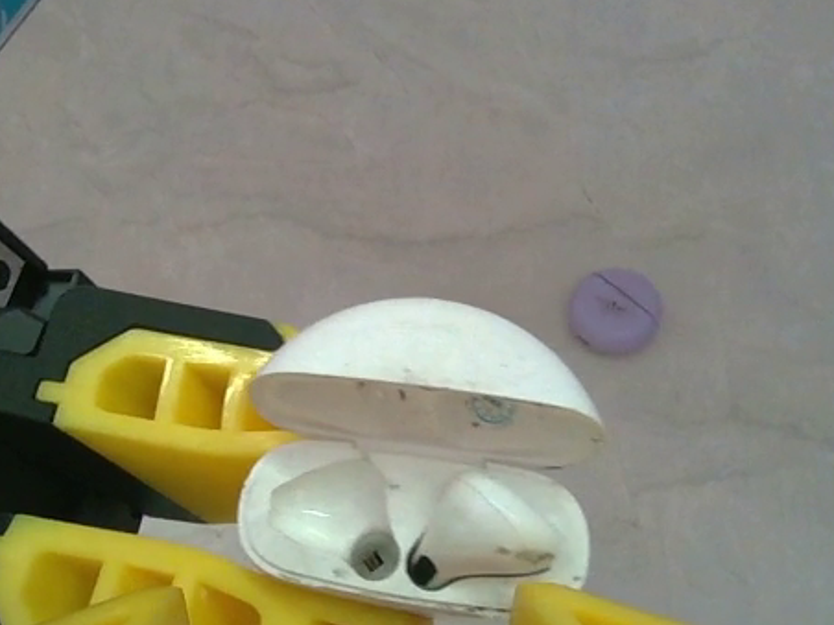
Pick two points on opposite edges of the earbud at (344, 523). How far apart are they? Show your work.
Real size ≈ 1.4 cm
Edges: (288, 536), (385, 515)
Size in the image = √((385 - 288)² + (536 - 515)²) = 99 px
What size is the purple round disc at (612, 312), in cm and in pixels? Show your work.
Real size ≈ 4.9 cm
Edges: (569, 312), (661, 312)
Size in the image = 661 - 569 = 92 px
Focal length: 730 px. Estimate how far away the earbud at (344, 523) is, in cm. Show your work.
Depth = focal length · real size / size in the image = 730 · 1.4 / 99 = 10.3 cm
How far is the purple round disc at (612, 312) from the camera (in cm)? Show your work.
Depth = focal length · real size / size in the image = 730 · 4.9 / 92 = 38.9 cm
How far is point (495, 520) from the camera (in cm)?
9.1
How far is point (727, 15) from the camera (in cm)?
47.1
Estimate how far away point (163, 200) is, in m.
0.535
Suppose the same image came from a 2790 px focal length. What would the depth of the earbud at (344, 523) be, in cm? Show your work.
Depth = focal length · real size / size in the image = 2790 · 1.4 / 99 = 39.5 cm
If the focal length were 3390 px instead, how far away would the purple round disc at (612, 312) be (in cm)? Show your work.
Depth = focal length · real size / size in the image = 3390 · 4.9 / 92 = 180.6 cm
